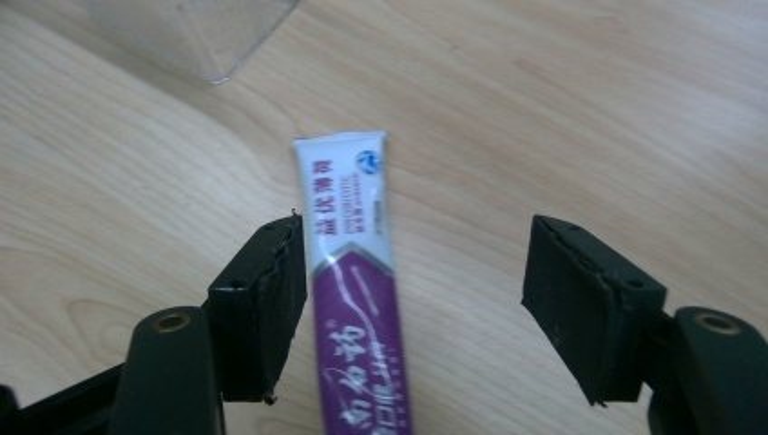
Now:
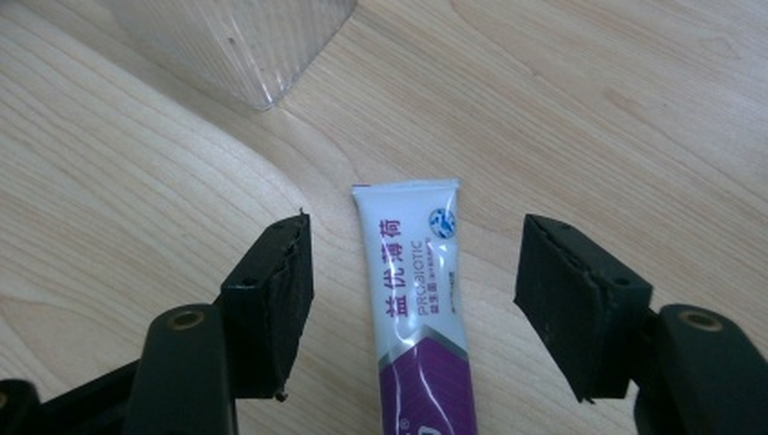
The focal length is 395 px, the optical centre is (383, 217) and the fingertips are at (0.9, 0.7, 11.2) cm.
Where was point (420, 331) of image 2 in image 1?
[346, 246]
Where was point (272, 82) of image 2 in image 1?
[226, 61]
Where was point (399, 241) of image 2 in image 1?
[329, 176]
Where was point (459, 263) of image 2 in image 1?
[386, 198]
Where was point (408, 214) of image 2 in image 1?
[338, 156]
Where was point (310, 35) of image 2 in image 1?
[260, 23]
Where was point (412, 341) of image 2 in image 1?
[339, 255]
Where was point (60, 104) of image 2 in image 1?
[38, 84]
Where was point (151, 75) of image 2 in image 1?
[120, 59]
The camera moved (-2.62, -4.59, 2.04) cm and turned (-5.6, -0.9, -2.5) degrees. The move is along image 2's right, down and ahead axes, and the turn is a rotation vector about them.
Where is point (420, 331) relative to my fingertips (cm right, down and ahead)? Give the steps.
Same point in image 1: (346, 246)
Lens distortion: small
With the camera's turn undone = (346, 246) rotated by (5.6, 0.9, 2.5) degrees = (352, 206)
Parallax in y = 206 − 331 = -125 px
Pixels from centre = 206 − 217 = -11 px
Depth = (focal length × move down − pixels from centre × move ahead) / parallax = (395 × (-4.59) − (-11) × 2.04) / (-125) = (-1813.05 − (-22.44)) / (-125) = -1790.61 / (-125) = 14.3 cm
Right of the camera = (x − centre x) × depth / focal length = (420 − 383) × 14.3 / 395 = 1.3 cm
Down from the camera = (y − centre y) × depth / focal length = (331 − 217) × 14.3 / 395 = 4.1 cm
From the fingertips = (right, down, depth) − fingertips = (1.3, 4.1, 14.3) − (0.9, 0.7, 11.2) = (0.4, 3.4, 3.1) cm
Between the fingers? no
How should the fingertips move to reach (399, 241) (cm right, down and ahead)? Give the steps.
Same point in image 1: (329, 176)
Lens distortion: small
With the camera's turn undone = (329, 176) rotated by (5.6, 0.9, 2.5) degrees = (337, 134)
Parallax in y = 134 − 241 = -107 px
Pixels from centre = 134 − 217 = -83 px
Depth = (focal length × move down − pixels from centre × move ahead) / parallax = (395 × (-4.59) − (-83) × 2.04) / (-107) = (-1813.05 − (-169.32)) / (-107) = -1643.73 / (-107) = 15.4 cm
Right of the camera = (x − centre x) × depth / focal length = (399 − 383) × 15.4 / 395 = 0.6 cm
Down from the camera = (y − centre y) × depth / focal length = (241 − 217) × 15.4 / 395 = 0.9 cm
From the fingertips = (right, down, depth) − fingertips = (0.6, 0.9, 15.4) − (0.9, 0.7, 11.2) = (-0.3, 0.2, 4.2) cm
Between the fingers? no
